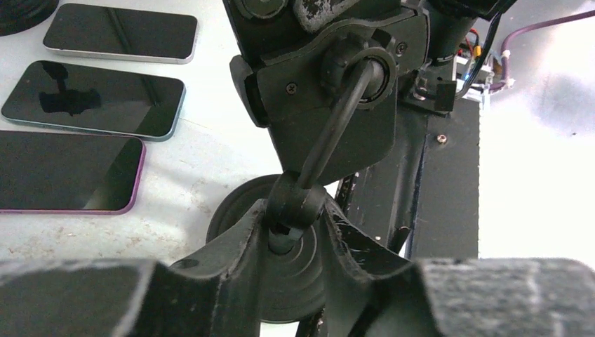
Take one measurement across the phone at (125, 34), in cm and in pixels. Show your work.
Real size: about 14.8 cm
Endpoints: (49, 27), (194, 42)
Apparent size = sqrt((194 - 49)^2 + (42 - 27)^2) = 146 px
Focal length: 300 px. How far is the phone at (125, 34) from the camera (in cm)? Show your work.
Distance = focal length * real size / apparent size = 300 * 14.8 / 146 = 30.4 cm
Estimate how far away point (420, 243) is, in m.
0.256
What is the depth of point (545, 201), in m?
0.292
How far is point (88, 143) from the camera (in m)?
0.259
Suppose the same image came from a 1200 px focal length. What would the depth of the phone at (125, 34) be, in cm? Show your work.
Distance = focal length * real size / apparent size = 1200 * 14.8 / 146 = 121.6 cm
